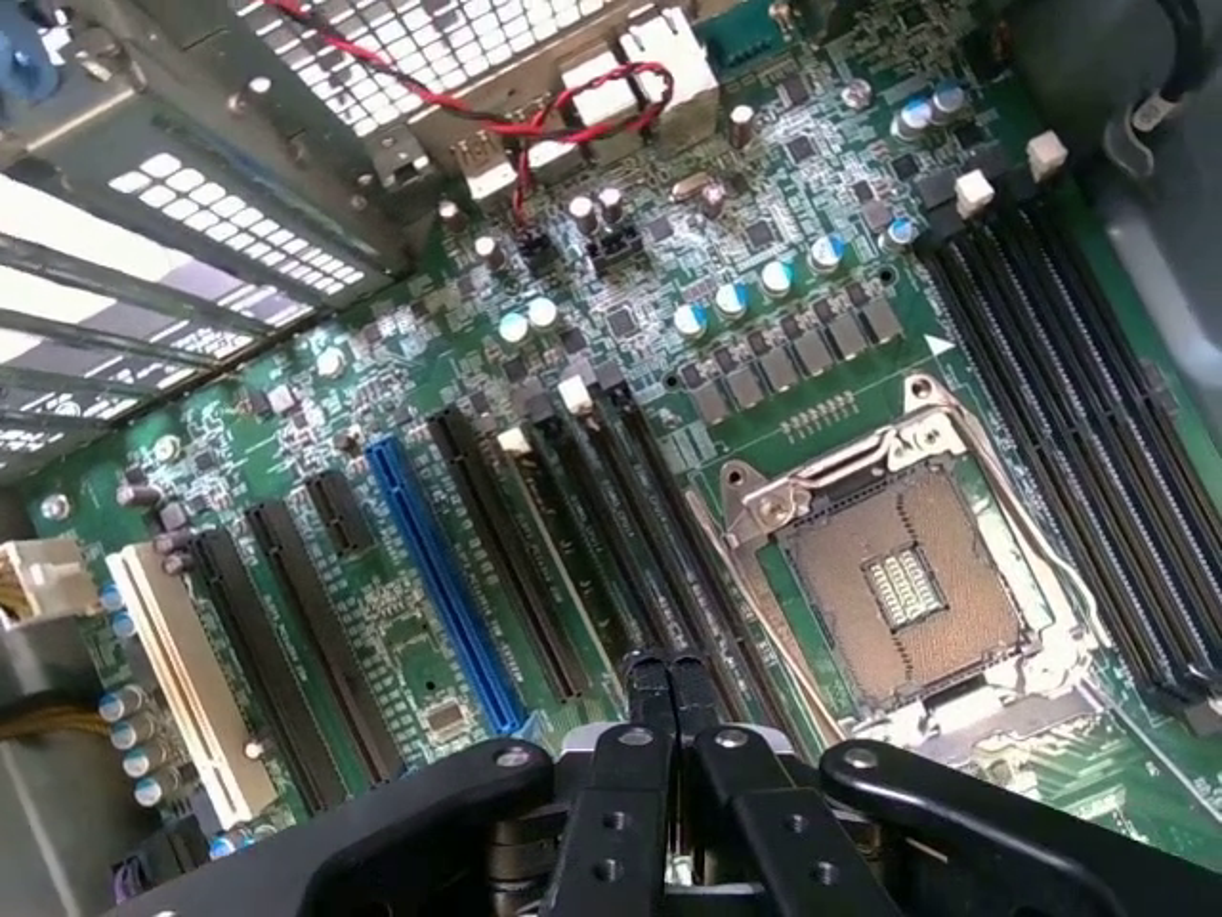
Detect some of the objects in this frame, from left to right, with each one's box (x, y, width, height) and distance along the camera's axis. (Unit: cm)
- white plastic connector: [0, 539, 99, 78]; 21.4 cm
- green computer motherboard: [23, 2, 1199, 867]; 21.2 cm
- white plastic connector: [107, 544, 170, 285]; 21.2 cm
- black memory slot: [191, 529, 157, 285]; 21.6 cm
- black memory slot: [244, 501, 157, 282]; 21.4 cm
- black expansion slot: [304, 470, 70, 86]; 21.4 cm
- blue expansion slot: [365, 437, 162, 299]; 21.0 cm
- black memory slot: [428, 407, 160, 292]; 20.8 cm
- white plastic connector: [498, 428, 35, 29]; 19.7 cm
- black memory slot: [514, 443, 120, 224]; 21.1 cm
- black memory slot: [537, 415, 137, 235]; 21.2 cm
- white plastic connector: [558, 376, 36, 40]; 19.8 cm
- black memory slot: [582, 405, 168, 317]; 20.8 cm
- black memory slot: [607, 380, 193, 356]; 20.6 cm
- white plastic connector: [621, 8, 99, 145]; 18.6 cm
- black expansion slot: [922, 176, 300, 554]; 20.1 cm
- white plastic connector: [955, 170, 40, 50]; 18.8 cm
- black memory slot: [983, 222, 235, 450]; 19.9 cm
- white plastic connector: [1027, 130, 42, 51]; 18.6 cm

